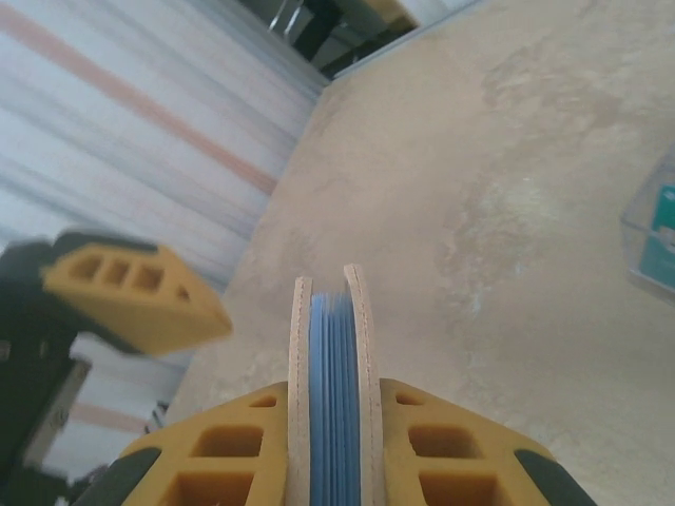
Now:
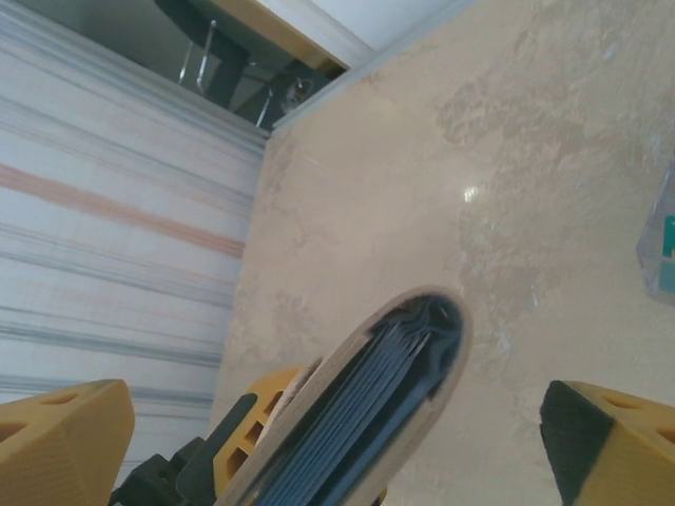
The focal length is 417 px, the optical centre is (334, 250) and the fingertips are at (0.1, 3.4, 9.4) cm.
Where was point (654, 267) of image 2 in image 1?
[638, 243]
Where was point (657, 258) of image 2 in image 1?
[644, 232]
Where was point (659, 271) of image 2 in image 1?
[643, 249]
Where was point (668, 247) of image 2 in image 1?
[658, 222]
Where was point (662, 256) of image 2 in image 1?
[651, 230]
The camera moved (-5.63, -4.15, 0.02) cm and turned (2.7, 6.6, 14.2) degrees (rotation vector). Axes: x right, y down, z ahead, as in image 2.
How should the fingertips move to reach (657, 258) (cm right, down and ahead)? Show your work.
In image 1: (644, 232)
Lens distortion: small
Corrected for the turn = (644, 232) rotated by (-2.7, -6.6, -14.2) degrees = (564, 188)
Disparity in x = 564 - 657 = -93 px
Pixels from centre = 564 - 334 = 230 px
Depth = (focal length * move right - pixels from centre * move ahead) / disparity = (417 * (-5.63) - 230 * 0.02) / (-93) = (-2347.71 - 4.6) / (-93) = -2352.31 / (-93) = 25.3 cm
Right of the camera ≈ 19.8 cm
Down from the camera ≈ 0.5 cm
Offset = (right, down, depth) - fingertips = (19.8, 0.5, 25.3) - (0.1, 3.4, 9.4) = (19.7, -2.9, 15.9) cm
Is that point where the fingertips would close? no
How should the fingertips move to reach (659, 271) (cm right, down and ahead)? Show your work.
In image 1: (643, 249)
Lens distortion: small
Corrected for the turn = (643, 249) rotated by (-2.7, -6.6, -14.2) degrees = (567, 203)
Disparity in x = 567 - 659 = -92 px
Pixels from centre = 567 - 334 = 233 px
Depth = (focal length * move right - pixels from centre * move ahead) / disparity = (417 * (-5.63) - 233 * 0.02) / (-92) = (-2347.71 - 4.66) / (-92) = -2352.37 / (-92) = 25.6 cm
Right of the camera ≈ 20.2 cm
Down from the camera ≈ 1.3 cm
Offset = (right, down, depth) - fingertips = (20.2, 1.3, 25.6) - (0.1, 3.4, 9.4) = (20.1, -2.1, 16.2) cm
Is that point where the fingertips would close? no
